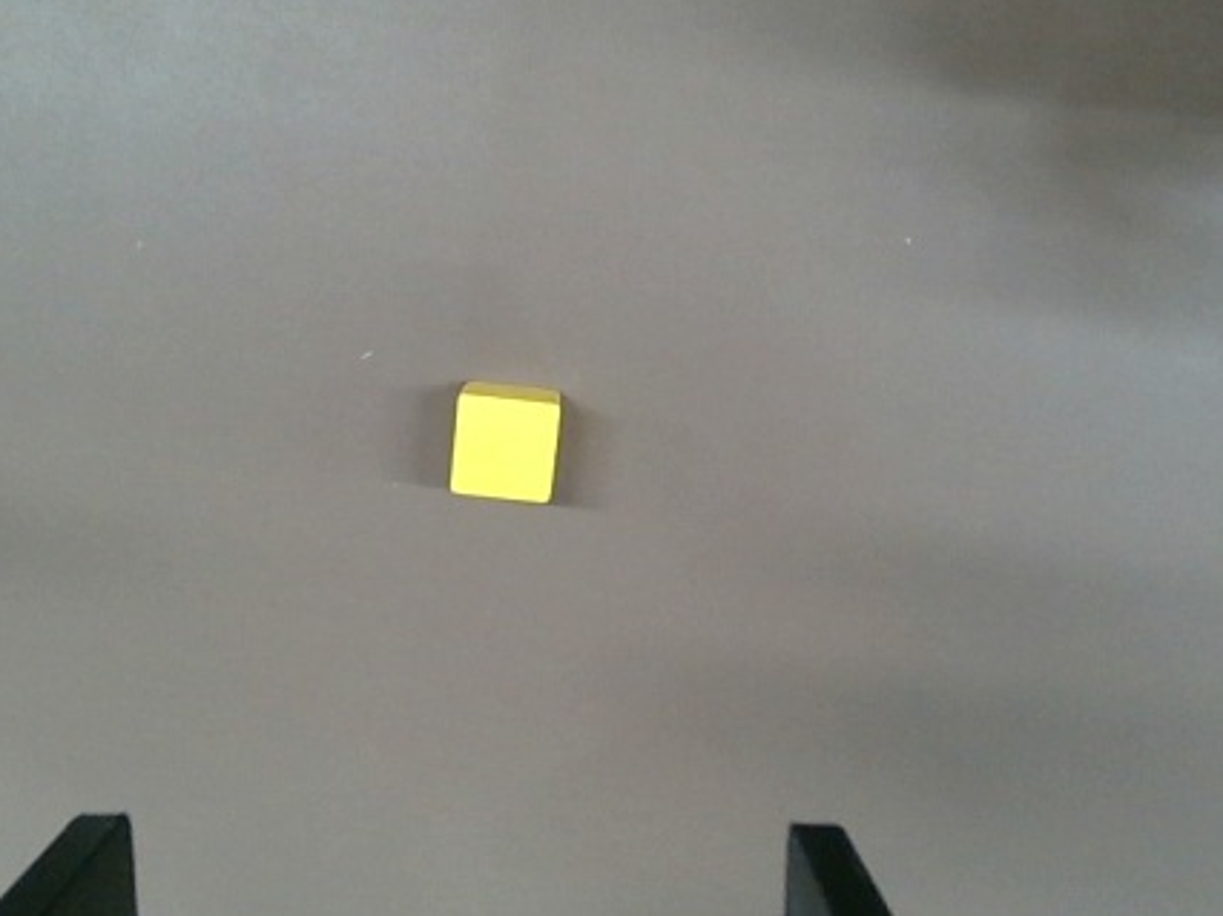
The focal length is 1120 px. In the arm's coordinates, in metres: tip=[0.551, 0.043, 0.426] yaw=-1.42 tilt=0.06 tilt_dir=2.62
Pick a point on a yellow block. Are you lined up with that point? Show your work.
Yellow block: pixel (509, 426)
Spot straight below the gripper: (545, 439)
Gap right in the picture ≈ -0.017 m
Gap up in the picture ≈ 0.006 m
Picture right, in the arm's axes = (cos(yaw), sin(yaw)) = (cos(-1.42), sin(-1.42)) = (0.150, -0.989)
Picture up, in the arm's axes = (-sin(yaw), cos(yaw)) = (0.989, 0.150)
Move = gap right × picture right + gap up × picture up = -0.017 × (0.150, -0.989) + 0.006 × (0.989, 0.150) = (0.003, 0.018) m
New position = tip + move = (0.551, 0.043) + (0.003, 0.018) = (0.554, 0.061) m
Length of the move = √(0.003² + 0.018²) = 0.018 m
Lined up (within 0.02 m)? 0.018 < 0.02, so yes
